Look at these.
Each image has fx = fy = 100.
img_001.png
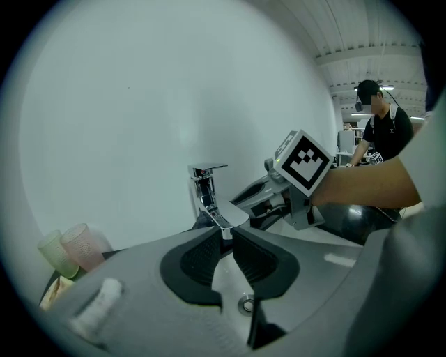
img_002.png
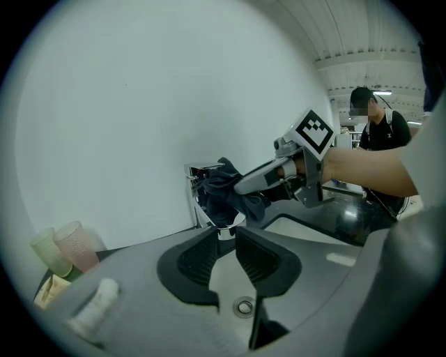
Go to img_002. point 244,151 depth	13 in
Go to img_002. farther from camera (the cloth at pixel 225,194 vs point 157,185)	Point 157,185
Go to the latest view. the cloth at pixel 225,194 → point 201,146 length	6 in
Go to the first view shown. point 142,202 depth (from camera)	8 in
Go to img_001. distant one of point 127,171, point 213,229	Point 127,171
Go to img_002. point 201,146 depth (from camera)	10 in
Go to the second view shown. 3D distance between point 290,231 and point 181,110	16 in
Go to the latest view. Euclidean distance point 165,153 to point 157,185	3 in
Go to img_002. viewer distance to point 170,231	9 in
